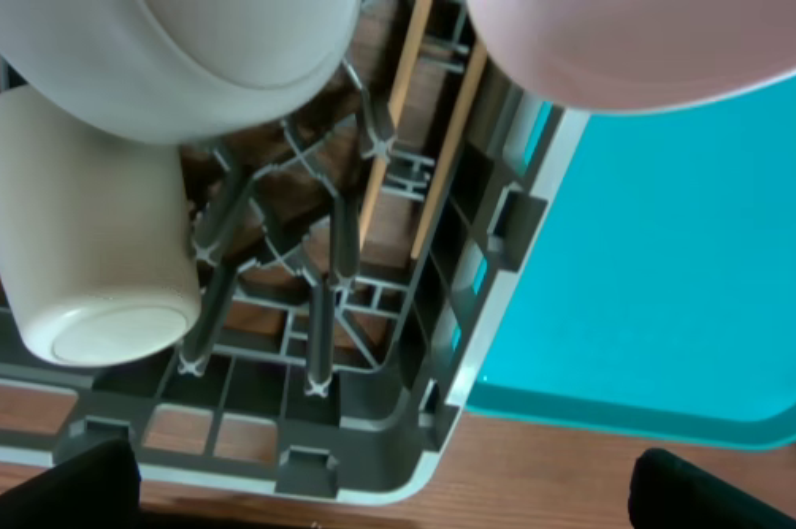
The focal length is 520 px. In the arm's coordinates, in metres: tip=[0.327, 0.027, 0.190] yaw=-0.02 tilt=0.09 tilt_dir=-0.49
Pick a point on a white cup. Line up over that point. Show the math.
White cup: at (80, 200)
Where the gripper would land: (355, 176)
Offset right in the image ≈ -0.090 m
Offset up in the image ≈ 0.019 m (measured in the arm's xy plane; from this camera angle, the point appears below the landing spot)
Image right, in the arm's axes = (cos(yaw), sin(yaw)) = (cos(-0.02), sin(-0.02)) = (1.000, -0.020)
Image up, in the arm's axes = (-sin(yaw), cos(yaw)) = (0.020, 1.000)
Move = offset right · image right + offset up · image up = -0.090 · (1.000, -0.020) + 0.019 · (0.020, 1.000) = (-0.090, 0.021) m
New position = tip + move = (0.327, 0.027) + (-0.090, 0.021) = (0.237, 0.048) m
Length of the move = √((-0.090)² + 0.021²) = 0.092 m
Lined up to begin with (within 0.02 m)? 0.092 ≥ 0.02, so no
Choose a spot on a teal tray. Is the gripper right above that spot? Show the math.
Teal tray: at (696, 327)
Where the gripper would land: (355, 176)
Offset right in the image ≈ 0.219 m
Offset up in the image ≈ -0.104 m
Image right, in the arm's axes = (cos(yaw), sin(yaw)) = (cos(-0.02), sin(-0.02)) = (1.000, -0.020)
Image up, in the arm's axes = (-sin(yaw), cos(yaw)) = (0.020, 1.000)
Move = offset right · image right + offset up · image up = 0.219 · (1.000, -0.020) + (-0.104) · (0.020, 1.000) = (0.217, -0.108) m
New position = tip + move = (0.327, 0.027) + (0.217, -0.108) = (0.544, -0.081) m
Length of the move = √(0.217² + (-0.108)²) = 0.242 m
Lined up (within 0.02 m)? 0.242 ≥ 0.02, so no
